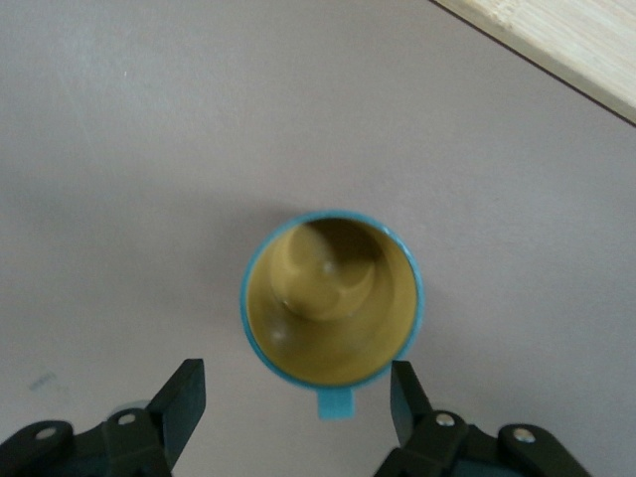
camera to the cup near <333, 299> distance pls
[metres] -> 0.268
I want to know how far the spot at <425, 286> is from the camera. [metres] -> 0.271
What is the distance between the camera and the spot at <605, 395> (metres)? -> 0.282
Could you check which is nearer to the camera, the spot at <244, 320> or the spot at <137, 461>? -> spot at <137, 461>
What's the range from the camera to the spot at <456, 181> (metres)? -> 0.266
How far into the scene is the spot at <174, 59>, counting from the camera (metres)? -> 0.252
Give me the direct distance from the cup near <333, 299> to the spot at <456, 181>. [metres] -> 0.118
